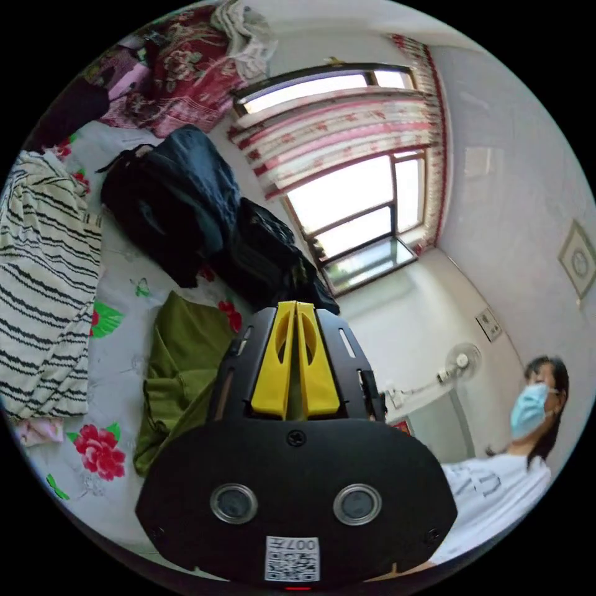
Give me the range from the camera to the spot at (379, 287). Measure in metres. 2.62 m
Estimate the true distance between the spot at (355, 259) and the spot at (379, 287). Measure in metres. 0.60 m
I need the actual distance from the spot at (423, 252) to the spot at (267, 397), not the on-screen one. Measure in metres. 3.45 m
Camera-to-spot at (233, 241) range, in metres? 0.49 m
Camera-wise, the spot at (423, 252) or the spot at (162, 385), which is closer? the spot at (162, 385)
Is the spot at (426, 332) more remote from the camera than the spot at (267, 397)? yep
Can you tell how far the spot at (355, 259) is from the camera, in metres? 2.77 m
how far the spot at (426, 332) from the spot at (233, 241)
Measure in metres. 2.64 m
